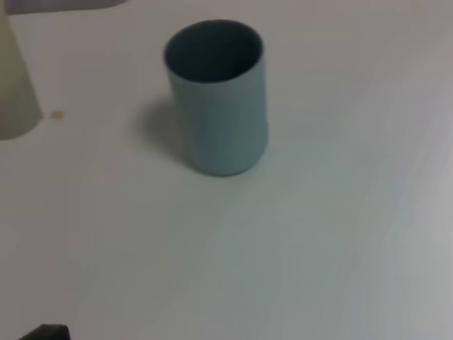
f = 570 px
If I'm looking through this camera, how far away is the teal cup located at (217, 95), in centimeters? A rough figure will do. About 38 cm from the camera.
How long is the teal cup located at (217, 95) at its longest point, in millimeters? It's 113 mm long.
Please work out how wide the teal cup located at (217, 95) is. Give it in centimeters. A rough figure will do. Around 7 cm, I'd say.
